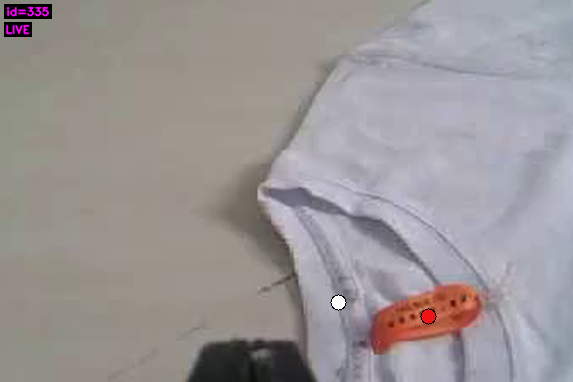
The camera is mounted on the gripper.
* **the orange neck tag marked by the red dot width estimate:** 2 cm
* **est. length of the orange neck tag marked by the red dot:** 5 cm
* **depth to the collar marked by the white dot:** 37 cm
